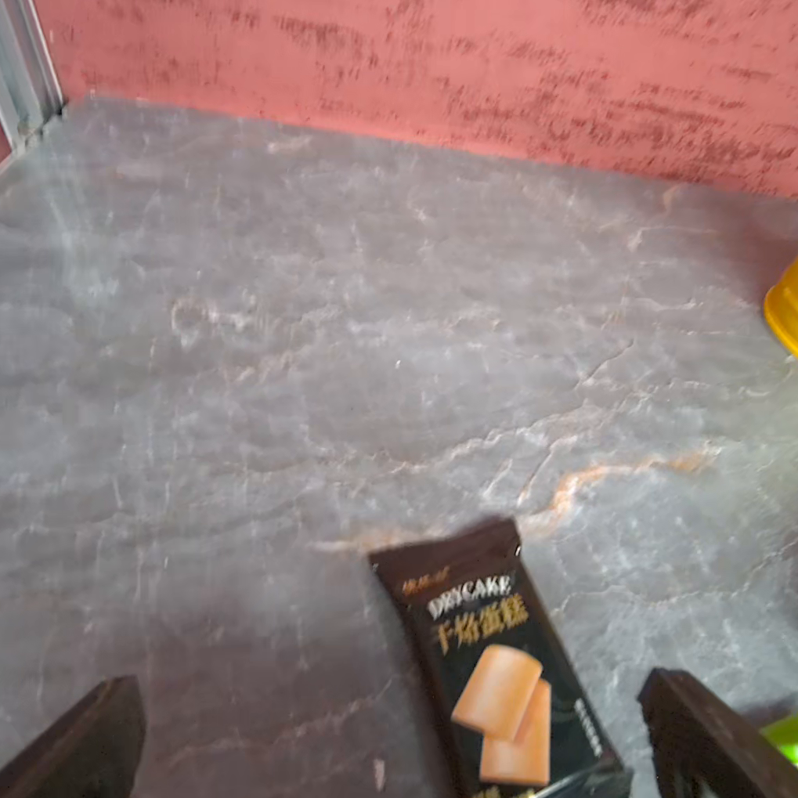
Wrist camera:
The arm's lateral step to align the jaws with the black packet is 2 centimeters right.
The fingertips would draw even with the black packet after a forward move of 6 centimeters.
